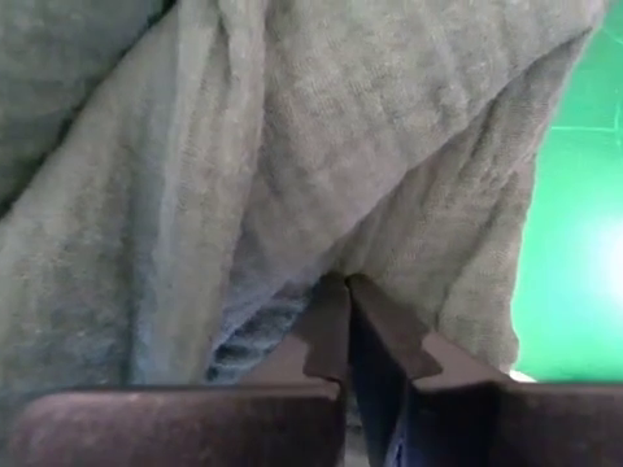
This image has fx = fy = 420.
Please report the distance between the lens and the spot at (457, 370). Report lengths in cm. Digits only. 6.1
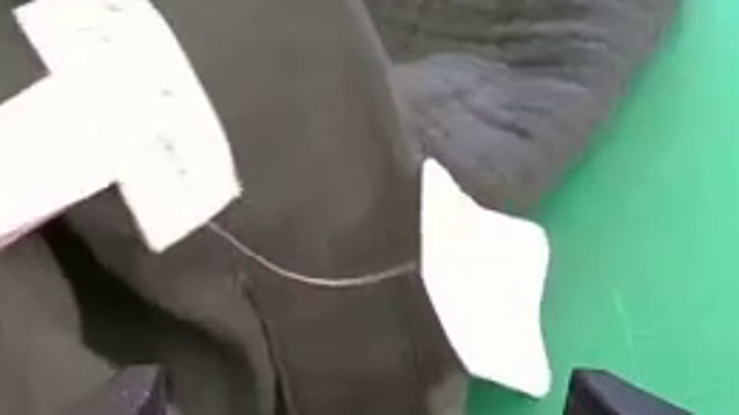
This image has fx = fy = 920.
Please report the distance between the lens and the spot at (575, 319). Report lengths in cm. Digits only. 19.9
